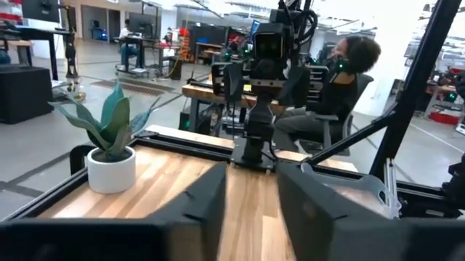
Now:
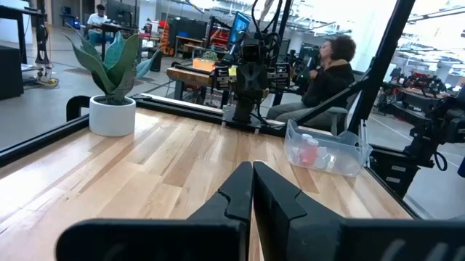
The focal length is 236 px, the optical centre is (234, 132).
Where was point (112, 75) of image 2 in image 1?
[107, 132]
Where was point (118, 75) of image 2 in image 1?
[113, 132]
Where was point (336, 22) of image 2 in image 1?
[359, 19]
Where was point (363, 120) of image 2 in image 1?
[390, 159]
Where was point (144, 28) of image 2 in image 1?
[165, 37]
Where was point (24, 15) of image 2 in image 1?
[55, 35]
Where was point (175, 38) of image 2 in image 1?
[195, 45]
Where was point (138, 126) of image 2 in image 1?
[140, 175]
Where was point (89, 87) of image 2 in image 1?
hidden
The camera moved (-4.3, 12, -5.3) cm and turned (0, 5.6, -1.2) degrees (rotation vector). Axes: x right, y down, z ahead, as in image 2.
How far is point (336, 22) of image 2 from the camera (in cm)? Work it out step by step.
In image 1: (359, 19)
Lens distortion: small
With the camera's turn undone = (359, 19) rotated by (0, -5.6, 1.2) degrees = (333, 26)
Shift in y = 26 - 22 = 4 px, too small to triangulate
Depth ~ 432.1 cm
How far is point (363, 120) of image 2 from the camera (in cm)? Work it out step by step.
In image 1: (390, 159)
Lens distortion: small
With the camera's turn undone = (390, 159) rotated by (0, -5.6, 1.2) degrees = (358, 160)
Shift in y = 160 - 120 = 40 px
Pixels from centre = 160 - 132 = 28 px
Depth = (focal length * move down - pixels from centre * move ahead) / shift = (236 * 12 - 28 * (-5.3)) / 40 = (2832 - (-148.4)) / 40 = 2980.4 / 40 = 74.5 cm
